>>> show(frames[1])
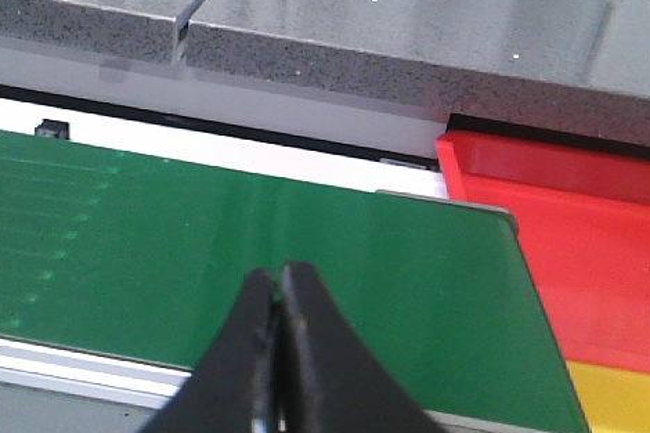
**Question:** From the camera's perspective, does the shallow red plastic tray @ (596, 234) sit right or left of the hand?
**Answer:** right

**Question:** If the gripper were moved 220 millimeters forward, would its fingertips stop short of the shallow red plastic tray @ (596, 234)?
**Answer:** yes

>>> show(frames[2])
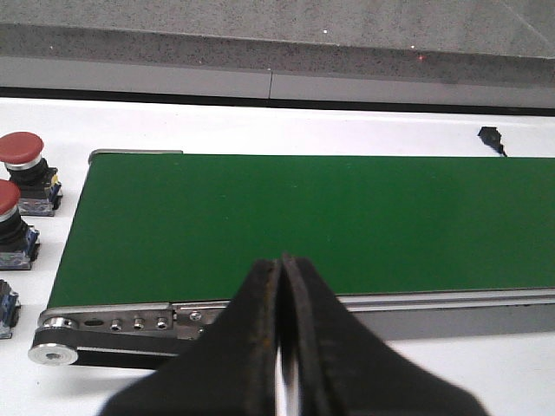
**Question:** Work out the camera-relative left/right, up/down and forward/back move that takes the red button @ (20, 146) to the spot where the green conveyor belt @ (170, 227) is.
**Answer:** 133 millimeters to the right / 65 millimeters down / 33 millimeters back

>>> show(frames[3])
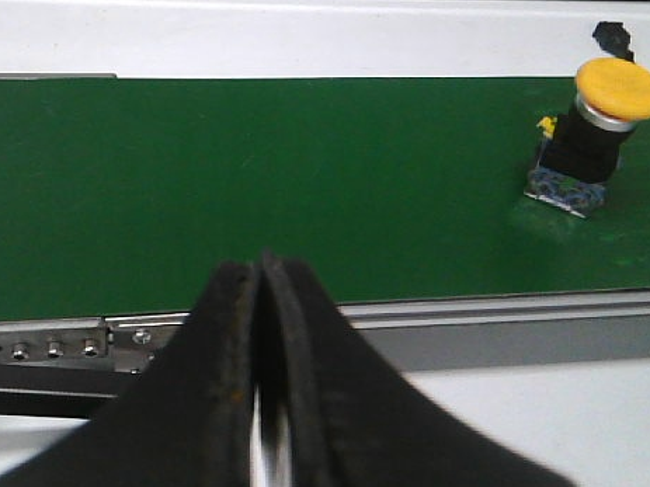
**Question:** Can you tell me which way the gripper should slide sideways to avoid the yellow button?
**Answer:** left

